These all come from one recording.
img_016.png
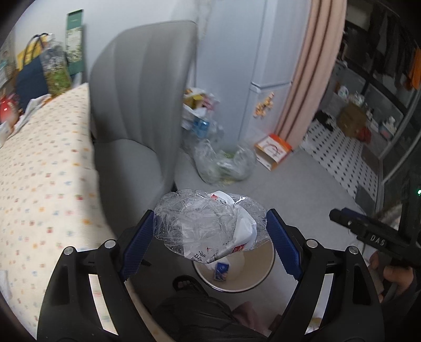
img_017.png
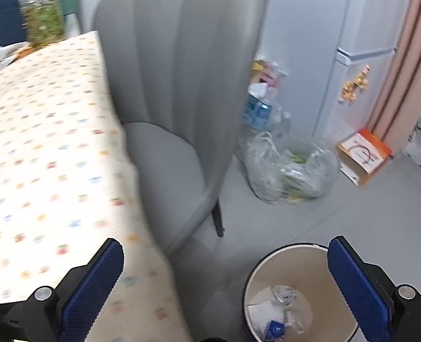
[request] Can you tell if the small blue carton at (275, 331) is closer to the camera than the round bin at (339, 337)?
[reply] No
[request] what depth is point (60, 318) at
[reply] Seen from the camera, point (60, 318) lies at a depth of 5.8 cm.
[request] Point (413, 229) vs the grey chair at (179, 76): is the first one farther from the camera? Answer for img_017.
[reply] Yes
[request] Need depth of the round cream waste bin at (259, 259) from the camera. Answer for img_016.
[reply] From where the picture was taken, the round cream waste bin at (259, 259) is about 47.4 cm away.
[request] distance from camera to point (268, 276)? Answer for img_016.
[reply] The camera sees point (268, 276) at a depth of 68.5 cm.
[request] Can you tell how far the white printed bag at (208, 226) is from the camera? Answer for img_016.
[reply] The white printed bag at (208, 226) sits 10.9 cm from the camera.
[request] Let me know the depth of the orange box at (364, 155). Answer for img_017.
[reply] The orange box at (364, 155) lies at roughly 104.8 cm from the camera.
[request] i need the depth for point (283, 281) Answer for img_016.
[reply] Relative to the camera, point (283, 281) sits at a depth of 66.3 cm.
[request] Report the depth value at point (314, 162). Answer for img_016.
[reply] Point (314, 162) has a depth from the camera of 125.4 cm.
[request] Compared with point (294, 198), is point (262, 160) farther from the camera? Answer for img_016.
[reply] Yes
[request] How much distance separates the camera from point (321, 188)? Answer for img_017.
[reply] In camera coordinates, point (321, 188) has a depth of 90.9 cm.
